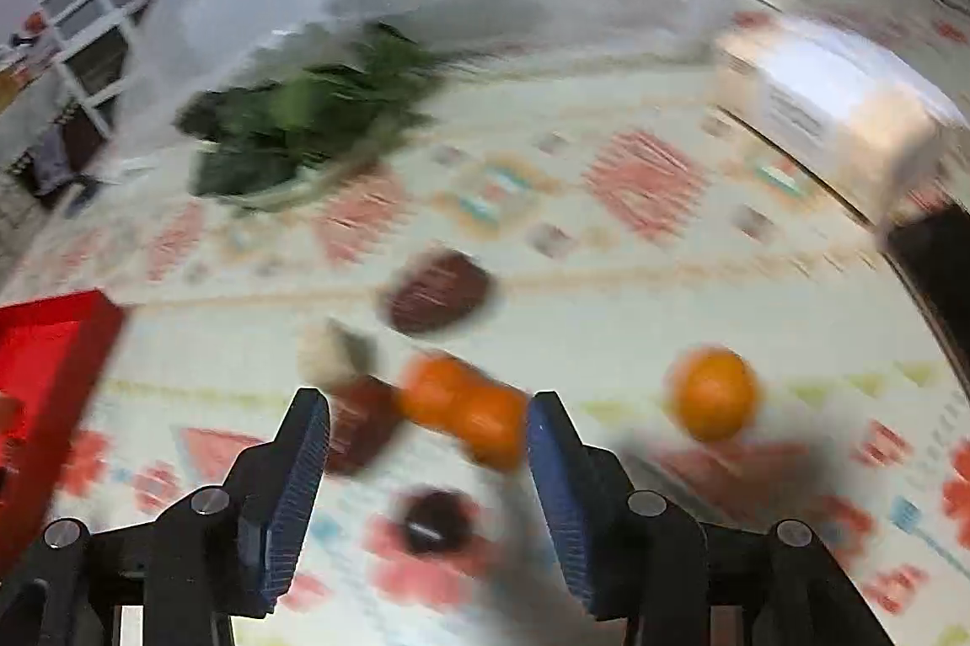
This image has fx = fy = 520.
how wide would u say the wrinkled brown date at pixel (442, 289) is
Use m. The wrinkled brown date at pixel (442, 289): about 0.035 metres.
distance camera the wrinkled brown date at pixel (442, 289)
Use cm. 24.2 centimetres from the camera.
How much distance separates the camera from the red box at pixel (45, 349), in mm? The red box at pixel (45, 349) sits about 375 millimetres away.
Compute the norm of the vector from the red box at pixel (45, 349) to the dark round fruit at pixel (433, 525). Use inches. It comes to 15.9 inches.
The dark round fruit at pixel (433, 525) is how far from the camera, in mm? Around 173 millimetres.
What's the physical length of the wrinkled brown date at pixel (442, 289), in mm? Somewhere around 51 millimetres.
